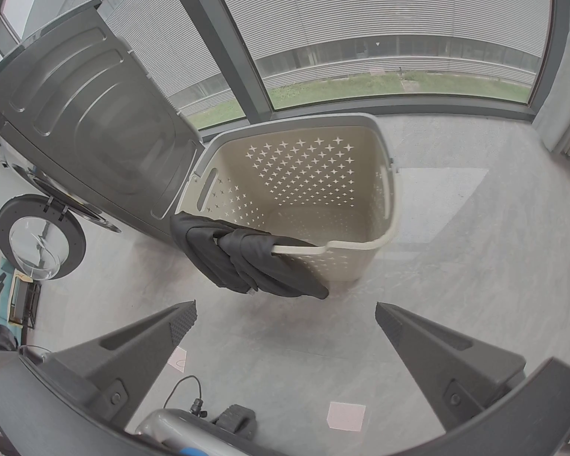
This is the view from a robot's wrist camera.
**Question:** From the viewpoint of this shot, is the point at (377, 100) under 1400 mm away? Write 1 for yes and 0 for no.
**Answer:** 1

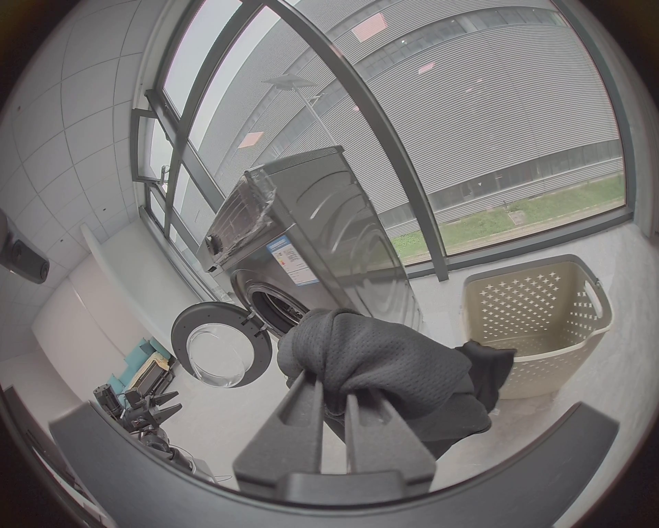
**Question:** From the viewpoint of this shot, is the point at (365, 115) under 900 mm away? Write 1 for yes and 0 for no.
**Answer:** 1

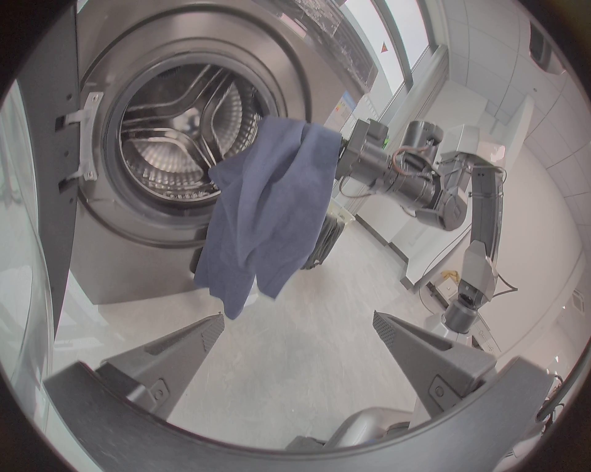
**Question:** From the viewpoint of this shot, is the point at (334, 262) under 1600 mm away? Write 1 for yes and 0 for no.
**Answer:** 1

